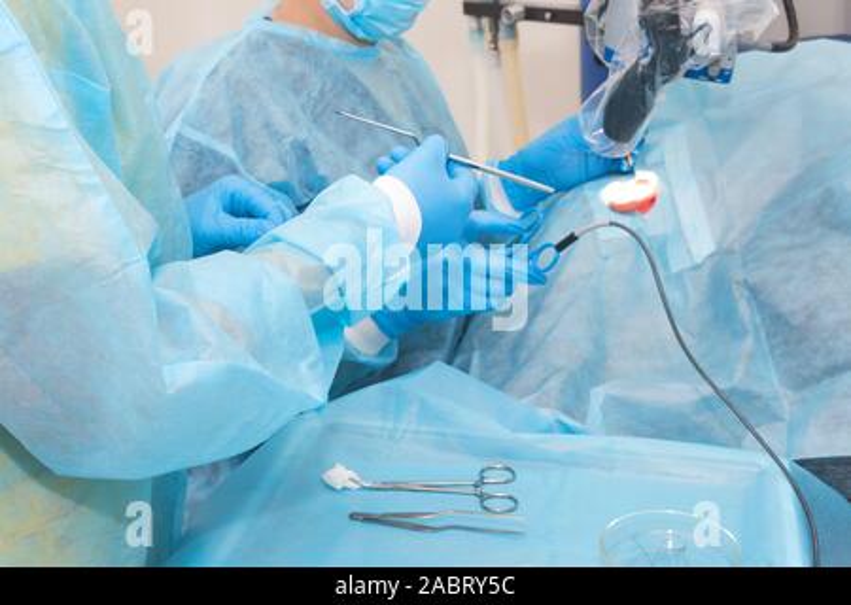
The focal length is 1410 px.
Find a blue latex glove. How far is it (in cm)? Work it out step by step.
Position in the image: (454, 295)
Opposite edges: (375, 320), (528, 263)
Apparent size = sqrt((528 - 375)**2 + (320 - 263)**2) = 163 px
Real size ~ 16.2 cm
Distance from the camera = focal length * real size / apparent size = 1410 * 16.2 / 163 = 140.1 cm
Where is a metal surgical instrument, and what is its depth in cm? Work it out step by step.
Position in the image: (456, 157)
Opposite edges: (337, 112), (553, 193)
Apparent size = sqrt((553 - 337)**2 + (193 - 112)**2) = 231 px
Real size ~ 22.9 cm
Distance from the camera = focal length * real size / apparent size = 1410 * 22.9 / 231 = 139.8 cm
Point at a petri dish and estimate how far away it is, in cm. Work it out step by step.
Position in the image: (668, 541)
Opposite edges: (600, 539), (740, 547)
Apparent size = sqrt((740 - 600)**2 + (547 - 539)**2) = 140 px
Real size ~ 11.0 cm
Distance from the camera = focal length * real size / apparent size = 1410 * 11.0 / 140 = 110.8 cm
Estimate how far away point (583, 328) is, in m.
1.433
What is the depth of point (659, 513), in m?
1.131
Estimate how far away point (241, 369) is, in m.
1.033
